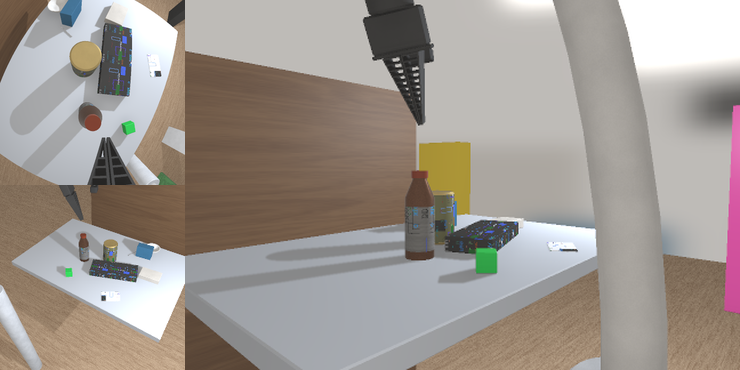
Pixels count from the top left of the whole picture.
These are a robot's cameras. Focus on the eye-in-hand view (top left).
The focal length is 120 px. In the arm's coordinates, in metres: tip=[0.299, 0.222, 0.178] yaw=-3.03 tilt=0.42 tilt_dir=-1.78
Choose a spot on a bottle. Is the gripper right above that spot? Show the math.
Bottle: pixel (91, 119)
Where the gripper would land: (95, 123)
Offset right in the image ≈ -0.006 m
Offset up in the image ≈ 0.009 m
Image right, in the arm's axes = (cos(yaw), sin(yaw)) = (cos(-3.03), sin(-3.03)) = (-0.994, -0.111)
Image up, in the arm's axes = (-sin(yaw), cos(yaw)) = (0.111, -0.994)
Move = offset right * image right + offset up * image up = -0.006 * (-0.994, -0.111) + 0.009 * (0.111, -0.994) = (0.007, -0.008) m
Goal = tip + move = (0.299, 0.222) + (0.007, -0.008) = (0.306, 0.214) m
Distance to move = sqrt(0.007^2 + (-0.008)^2) = 0.011 m
Lined up (within 0.02 m)? 0.011 < 0.02, so yes
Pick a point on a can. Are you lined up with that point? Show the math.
Can: pixel (85, 58)
Where the gripper would land: (95, 123)
Offset right in the image ≈ -0.014 m
Offset up in the image ≈ 0.133 m
Image right, in the arm's axes = (cos(yaw), sin(yaw)) = (cos(-3.03), sin(-3.03)) = (-0.994, -0.111)
Image up, in the arm's axes = (-sin(yaw), cos(yaw)) = (0.111, -0.994)
Move = offset right * image right + offset up * image up = -0.014 * (-0.994, -0.111) + 0.133 * (0.111, -0.994) = (0.029, -0.131) m
Goal = tip + move = (0.299, 0.222) + (0.029, -0.131) = (0.328, 0.091) m
Distance to move = sqrt(0.029^2 + (-0.131)^2) = 0.134 m
Lined up (within 0.02 m)? 0.134 >= 0.02, so no
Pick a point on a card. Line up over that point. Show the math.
Card: pixel (154, 65)
Where the gripper would land: (95, 123)
Offset right in the image ≈ 0.250 m
Offset up in the image ≈ 0.154 m
Image right, in the arm's axes = (cos(yaw), sin(yaw)) = (cos(-3.03), sin(-3.03)) = (-0.994, -0.111)
Image up, in the arm's axes = (-sin(yaw), cos(yaw)) = (0.111, -0.994)
Move = offset right * image right + offset up * image up = 0.250 * (-0.994, -0.111) + 0.154 * (0.111, -0.994) = (-0.231, -0.181) m
Goal = tip + move = (0.299, 0.222) + (-0.231, -0.181) = (0.068, 0.041) m
Distance to move = sqrt((-0.231)^2 + (-0.181)^2) = 0.293 m
Lined up already (within 0.02 m)? 0.293 >= 0.02, so no
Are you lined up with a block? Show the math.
Block: pixel (128, 127)
Where the gripper would land: (95, 123)
Offset right in the image ≈ 0.122 m
Offset up in the image ≈ -0.055 m
Image right, in the arm's axes = (cos(yaw), sin(yaw)) = (cos(-3.03), sin(-3.03)) = (-0.994, -0.111)
Image up, in the arm's axes = (-sin(yaw), cos(yaw)) = (0.111, -0.994)
Move = offset right * image right + offset up * image up = 0.122 * (-0.994, -0.111) + (-0.055) * (0.111, -0.994) = (-0.127, 0.041) m
Goal = tip + move = (0.299, 0.222) + (-0.127, 0.041) = (0.172, 0.263) m
Distance to move = sqrt((-0.127)^2 + 0.041^2) = 0.133 m
Lined up (within 0.02 m)? 0.133 >= 0.02, so no
